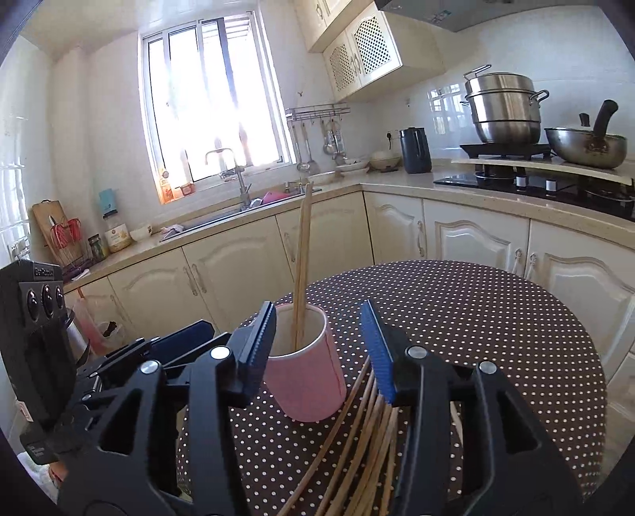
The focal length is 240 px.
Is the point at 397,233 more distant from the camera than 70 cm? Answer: Yes.
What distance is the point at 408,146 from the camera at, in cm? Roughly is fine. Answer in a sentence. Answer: The depth of the point at 408,146 is 110 cm.
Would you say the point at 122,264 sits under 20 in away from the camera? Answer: No.
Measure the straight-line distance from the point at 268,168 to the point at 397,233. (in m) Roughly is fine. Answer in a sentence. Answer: The Euclidean distance from the point at 268,168 to the point at 397,233 measures 1.02 m.
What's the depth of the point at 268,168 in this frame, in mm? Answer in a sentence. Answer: From the lens, the point at 268,168 is about 1610 mm away.
